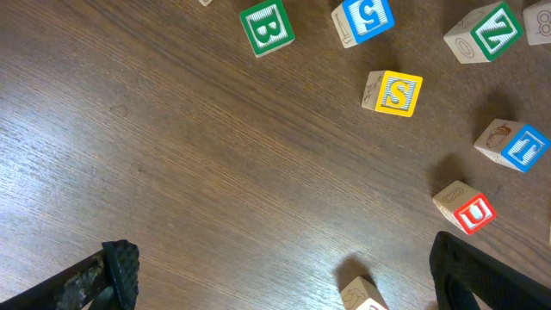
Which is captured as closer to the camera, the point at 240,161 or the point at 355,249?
the point at 240,161

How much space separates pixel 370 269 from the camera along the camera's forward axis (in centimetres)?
28.4

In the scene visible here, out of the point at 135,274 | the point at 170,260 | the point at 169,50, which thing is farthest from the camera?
the point at 170,260

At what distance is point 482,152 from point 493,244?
0.10 metres

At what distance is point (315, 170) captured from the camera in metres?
0.25

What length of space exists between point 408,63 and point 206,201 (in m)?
0.21

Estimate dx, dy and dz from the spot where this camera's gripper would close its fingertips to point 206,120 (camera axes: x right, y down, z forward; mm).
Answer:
(-58, -64, 140)

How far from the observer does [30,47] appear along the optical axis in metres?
0.21

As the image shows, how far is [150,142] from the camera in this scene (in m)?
0.24

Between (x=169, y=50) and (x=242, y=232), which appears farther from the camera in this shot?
(x=242, y=232)

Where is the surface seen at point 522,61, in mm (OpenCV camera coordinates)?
(209, -80, 234)

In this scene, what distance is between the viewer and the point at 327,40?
223 mm

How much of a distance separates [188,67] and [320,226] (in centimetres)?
18.4

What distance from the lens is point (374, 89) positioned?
21.4 centimetres

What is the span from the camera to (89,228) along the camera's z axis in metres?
0.26

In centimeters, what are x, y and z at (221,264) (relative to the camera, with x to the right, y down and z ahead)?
(-5.3, 10.7, 27.4)

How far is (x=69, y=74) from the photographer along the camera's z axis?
221mm

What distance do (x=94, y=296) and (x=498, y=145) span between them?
28.1 centimetres

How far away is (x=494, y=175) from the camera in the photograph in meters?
0.26

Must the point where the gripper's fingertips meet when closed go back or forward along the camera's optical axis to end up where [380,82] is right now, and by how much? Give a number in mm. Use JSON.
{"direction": "forward", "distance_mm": 112}

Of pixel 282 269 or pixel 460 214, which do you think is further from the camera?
pixel 282 269

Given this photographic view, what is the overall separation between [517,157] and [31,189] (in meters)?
0.41

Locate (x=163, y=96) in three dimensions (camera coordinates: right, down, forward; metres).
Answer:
(-0.093, -0.049, 0.229)

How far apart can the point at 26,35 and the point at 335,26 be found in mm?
238

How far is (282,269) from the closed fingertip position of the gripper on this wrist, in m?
0.20

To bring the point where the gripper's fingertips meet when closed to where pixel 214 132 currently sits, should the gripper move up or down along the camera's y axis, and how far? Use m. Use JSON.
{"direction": "up", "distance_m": 0.054}

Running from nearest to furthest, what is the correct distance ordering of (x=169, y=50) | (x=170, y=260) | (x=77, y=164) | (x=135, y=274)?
(x=135, y=274) < (x=169, y=50) < (x=77, y=164) < (x=170, y=260)
